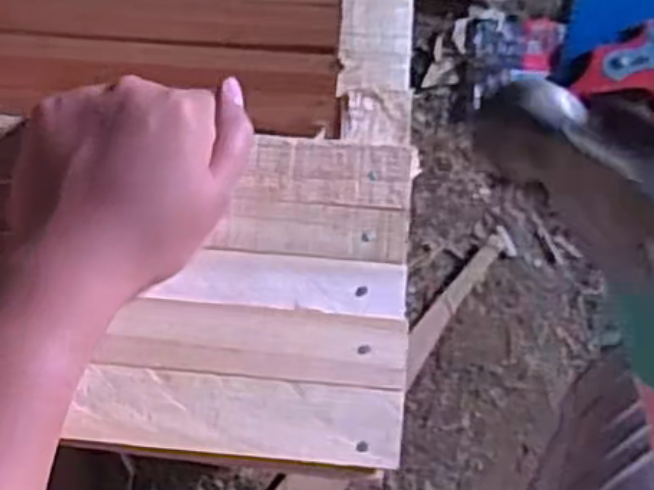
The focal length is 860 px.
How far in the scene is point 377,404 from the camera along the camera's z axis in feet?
1.417

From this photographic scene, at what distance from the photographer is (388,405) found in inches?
17.04

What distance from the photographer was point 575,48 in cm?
84.6

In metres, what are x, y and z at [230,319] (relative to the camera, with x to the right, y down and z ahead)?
(-0.049, 0.038, 0.432)

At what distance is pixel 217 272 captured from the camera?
17.08 inches

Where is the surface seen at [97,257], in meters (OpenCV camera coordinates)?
(-0.104, 0.006, 0.380)

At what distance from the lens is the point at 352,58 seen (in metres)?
0.479

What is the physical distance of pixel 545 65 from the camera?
33.39 inches

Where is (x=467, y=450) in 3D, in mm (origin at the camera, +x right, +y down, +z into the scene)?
(116, 183, 808)

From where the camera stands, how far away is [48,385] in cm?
36.2

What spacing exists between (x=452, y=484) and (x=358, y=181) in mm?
432

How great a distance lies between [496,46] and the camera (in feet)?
2.779

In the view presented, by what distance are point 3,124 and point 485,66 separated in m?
0.517

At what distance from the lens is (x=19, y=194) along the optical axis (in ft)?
1.316
